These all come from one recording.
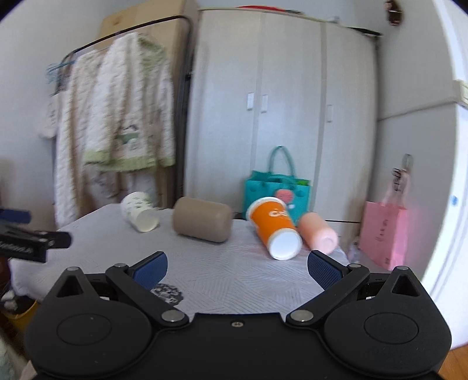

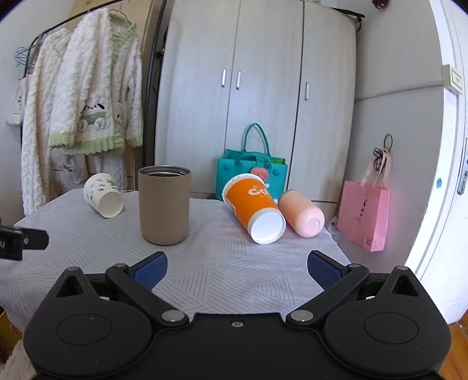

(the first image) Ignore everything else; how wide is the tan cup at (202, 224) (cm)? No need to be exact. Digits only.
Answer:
8
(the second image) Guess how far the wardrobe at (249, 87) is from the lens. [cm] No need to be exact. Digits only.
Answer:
96
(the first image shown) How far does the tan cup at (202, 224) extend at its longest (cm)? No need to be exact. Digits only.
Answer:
12
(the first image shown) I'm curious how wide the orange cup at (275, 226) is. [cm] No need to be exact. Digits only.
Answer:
7
